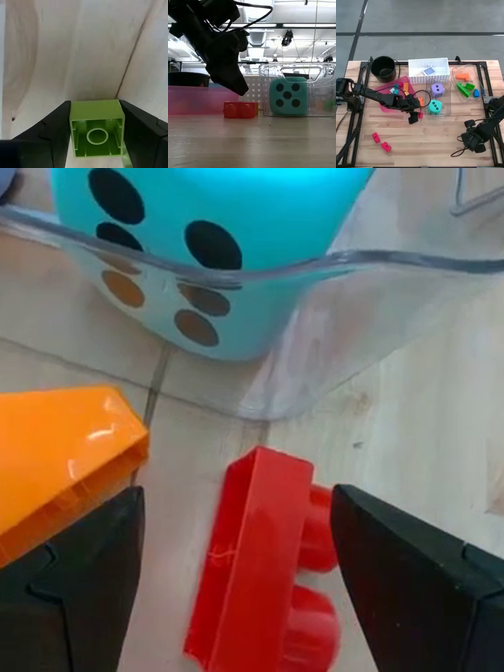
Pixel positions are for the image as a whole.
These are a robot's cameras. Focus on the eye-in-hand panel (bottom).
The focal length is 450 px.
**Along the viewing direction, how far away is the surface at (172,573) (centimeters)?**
14.7 cm

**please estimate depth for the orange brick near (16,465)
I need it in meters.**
0.118 m

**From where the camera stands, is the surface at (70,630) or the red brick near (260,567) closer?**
The surface at (70,630)

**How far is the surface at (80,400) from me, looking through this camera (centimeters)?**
12.8 cm

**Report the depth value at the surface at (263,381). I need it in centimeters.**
17.8 cm

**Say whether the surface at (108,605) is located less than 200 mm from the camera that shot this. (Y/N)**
Y

